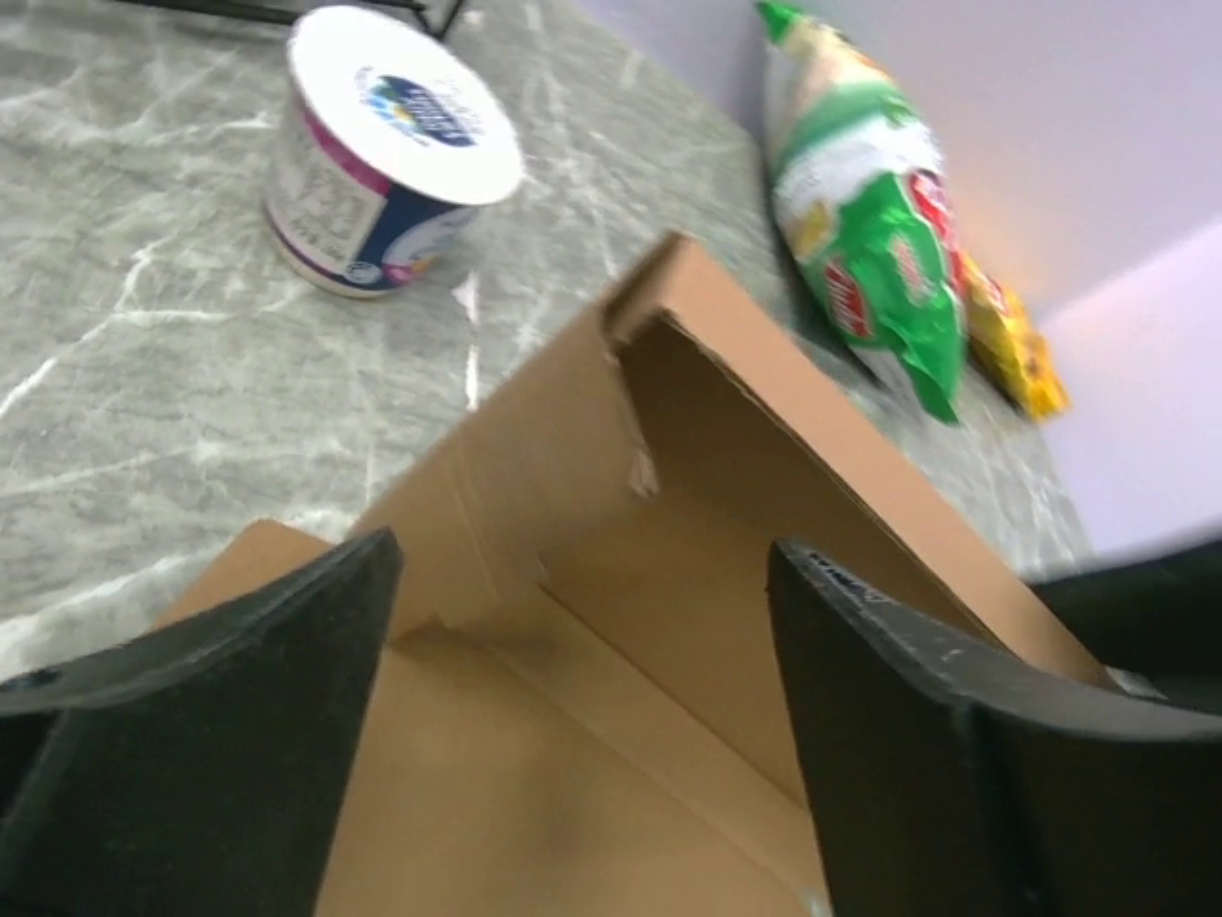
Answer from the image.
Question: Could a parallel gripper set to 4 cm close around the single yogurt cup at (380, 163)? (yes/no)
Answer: No

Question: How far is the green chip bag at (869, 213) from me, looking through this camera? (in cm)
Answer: Estimated at 40.4 cm.

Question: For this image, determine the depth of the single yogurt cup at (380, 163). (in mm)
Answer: Maybe 201 mm.

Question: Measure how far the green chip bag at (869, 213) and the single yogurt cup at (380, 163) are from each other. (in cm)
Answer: About 29.2 cm, straight-line.

